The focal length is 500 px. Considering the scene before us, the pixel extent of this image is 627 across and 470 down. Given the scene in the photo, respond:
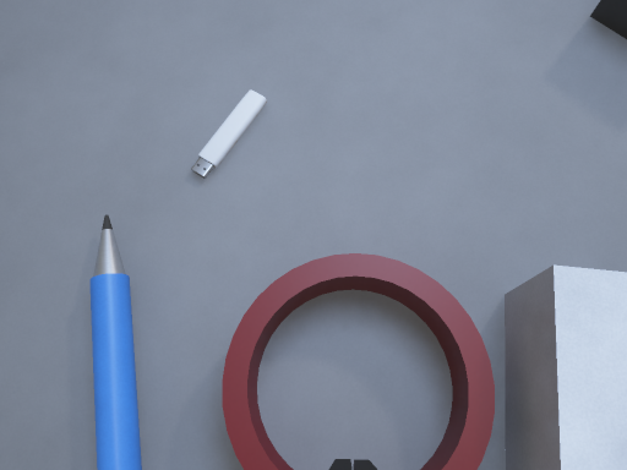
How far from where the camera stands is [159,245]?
21.4cm

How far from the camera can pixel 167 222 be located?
21.8cm

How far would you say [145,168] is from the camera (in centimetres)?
22.6

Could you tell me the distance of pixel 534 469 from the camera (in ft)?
0.516

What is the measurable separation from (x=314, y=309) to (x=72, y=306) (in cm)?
10.1

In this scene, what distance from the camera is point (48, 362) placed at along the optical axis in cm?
20.0

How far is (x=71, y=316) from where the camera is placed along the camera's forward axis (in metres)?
0.206

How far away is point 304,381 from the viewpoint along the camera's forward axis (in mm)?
195

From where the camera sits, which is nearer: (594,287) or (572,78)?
(594,287)

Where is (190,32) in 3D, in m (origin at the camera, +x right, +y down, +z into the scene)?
(-0.062, -0.102, 0.249)

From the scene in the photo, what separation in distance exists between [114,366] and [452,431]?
0.413ft

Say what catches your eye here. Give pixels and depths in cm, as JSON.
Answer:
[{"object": "block", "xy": [566, 371], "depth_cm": 14.8}, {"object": "marker", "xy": [114, 360], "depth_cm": 18.5}, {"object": "plug", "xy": [229, 134], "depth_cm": 22.4}]

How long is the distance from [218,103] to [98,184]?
0.218 feet

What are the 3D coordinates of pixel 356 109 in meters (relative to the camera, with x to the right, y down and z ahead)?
(0.020, -0.059, 0.232)

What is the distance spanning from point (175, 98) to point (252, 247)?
85 millimetres

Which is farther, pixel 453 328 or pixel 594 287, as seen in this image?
pixel 453 328

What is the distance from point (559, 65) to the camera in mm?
236

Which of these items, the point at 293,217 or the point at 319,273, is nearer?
the point at 319,273
